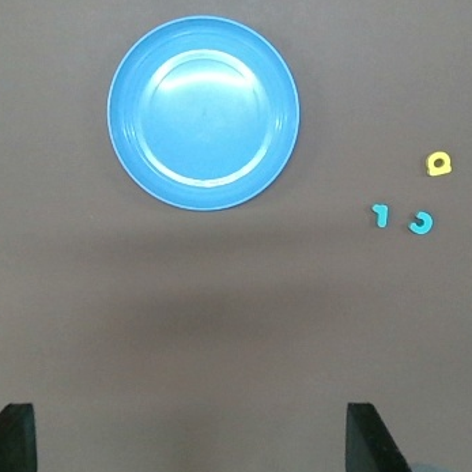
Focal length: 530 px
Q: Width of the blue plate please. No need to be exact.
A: Around 8 inches
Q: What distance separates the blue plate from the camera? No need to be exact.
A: Around 22 inches
